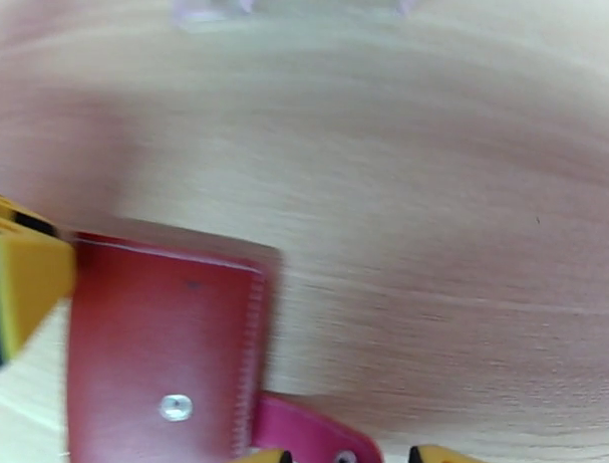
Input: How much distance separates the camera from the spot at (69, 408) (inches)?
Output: 5.1 in
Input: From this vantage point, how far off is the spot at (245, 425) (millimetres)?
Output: 127 mm
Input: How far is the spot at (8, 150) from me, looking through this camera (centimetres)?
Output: 16.2 cm
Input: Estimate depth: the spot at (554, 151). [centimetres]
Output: 13.6 cm
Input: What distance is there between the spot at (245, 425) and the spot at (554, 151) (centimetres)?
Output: 14.7 cm
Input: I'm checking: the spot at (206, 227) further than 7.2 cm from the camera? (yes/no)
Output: yes
